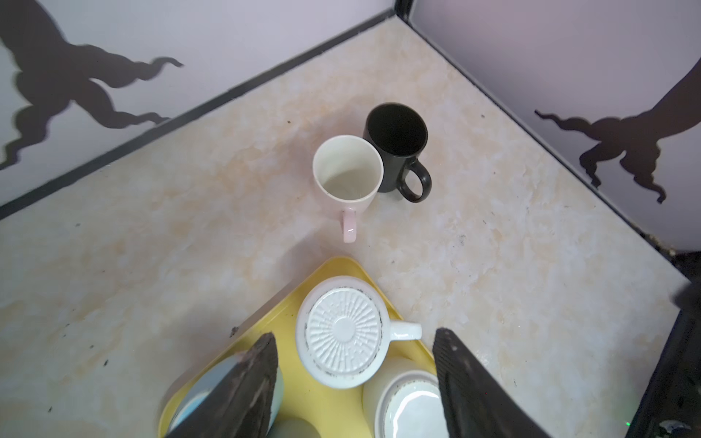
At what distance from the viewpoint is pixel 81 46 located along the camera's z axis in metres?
0.290

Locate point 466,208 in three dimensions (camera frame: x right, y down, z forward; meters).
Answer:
(0.180, 0.001, 0.396)

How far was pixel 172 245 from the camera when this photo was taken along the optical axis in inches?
12.72

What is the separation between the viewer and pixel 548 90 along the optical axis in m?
0.467

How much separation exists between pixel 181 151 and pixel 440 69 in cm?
49.5

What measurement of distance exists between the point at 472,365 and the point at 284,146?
0.381 metres

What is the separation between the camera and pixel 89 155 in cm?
36.1

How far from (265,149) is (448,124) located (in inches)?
12.97

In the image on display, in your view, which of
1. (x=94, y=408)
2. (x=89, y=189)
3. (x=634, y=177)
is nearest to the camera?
(x=94, y=408)

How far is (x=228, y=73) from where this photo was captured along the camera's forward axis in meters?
0.422

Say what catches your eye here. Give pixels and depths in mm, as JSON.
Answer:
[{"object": "yellow tray", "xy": [329, 265], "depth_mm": 326}, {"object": "pink mug", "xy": [347, 170], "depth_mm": 334}]

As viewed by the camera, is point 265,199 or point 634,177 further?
point 634,177

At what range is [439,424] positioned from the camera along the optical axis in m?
0.220

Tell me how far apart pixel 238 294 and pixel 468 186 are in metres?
0.380

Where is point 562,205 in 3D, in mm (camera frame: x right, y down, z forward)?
(358, -4, 421)

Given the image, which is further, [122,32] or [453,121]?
[453,121]

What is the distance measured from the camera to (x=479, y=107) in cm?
47.8

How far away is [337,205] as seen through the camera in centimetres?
27.2
